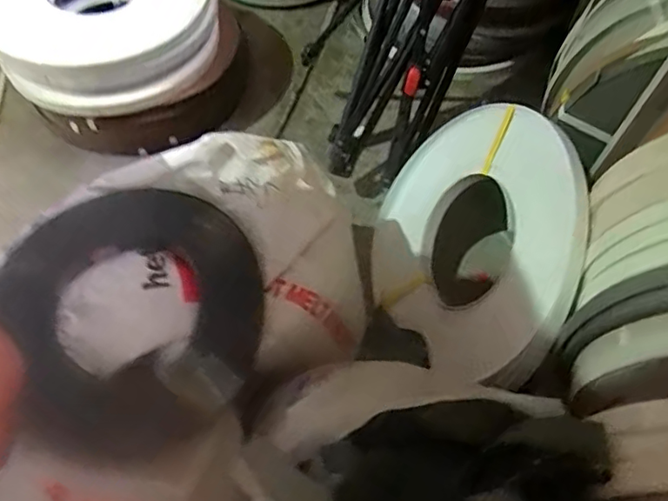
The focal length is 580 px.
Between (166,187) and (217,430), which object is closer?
(217,430)

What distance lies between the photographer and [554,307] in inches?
29.72

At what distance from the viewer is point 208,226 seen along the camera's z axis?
2.256 feet

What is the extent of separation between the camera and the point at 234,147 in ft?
2.34

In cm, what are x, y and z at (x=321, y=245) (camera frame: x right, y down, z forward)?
(-1.5, -0.6, 69.7)

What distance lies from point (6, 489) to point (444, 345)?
1.782 ft

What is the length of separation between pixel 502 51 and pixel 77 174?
0.89 metres

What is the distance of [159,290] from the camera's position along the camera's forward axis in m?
0.65

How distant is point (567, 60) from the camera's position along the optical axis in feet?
3.04

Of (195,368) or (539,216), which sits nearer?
(195,368)

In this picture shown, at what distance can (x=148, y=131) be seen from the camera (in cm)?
101.4

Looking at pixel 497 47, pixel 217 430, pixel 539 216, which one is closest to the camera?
pixel 217 430

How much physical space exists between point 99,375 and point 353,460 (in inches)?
11.09

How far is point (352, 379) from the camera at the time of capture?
54.3 cm

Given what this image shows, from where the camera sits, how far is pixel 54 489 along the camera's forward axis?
1.742ft

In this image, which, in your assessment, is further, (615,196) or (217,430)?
(615,196)

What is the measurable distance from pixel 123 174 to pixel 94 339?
21.9cm

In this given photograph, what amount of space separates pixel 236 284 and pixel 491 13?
868mm

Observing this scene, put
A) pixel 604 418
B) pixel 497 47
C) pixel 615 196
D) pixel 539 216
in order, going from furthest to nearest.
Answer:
1. pixel 497 47
2. pixel 539 216
3. pixel 615 196
4. pixel 604 418

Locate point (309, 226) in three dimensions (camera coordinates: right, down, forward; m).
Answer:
(-0.030, -0.029, 0.703)

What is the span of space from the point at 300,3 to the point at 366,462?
3.616ft

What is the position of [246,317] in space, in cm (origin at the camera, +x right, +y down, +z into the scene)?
(-10.1, 7.7, 66.7)

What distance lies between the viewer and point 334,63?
4.321 feet
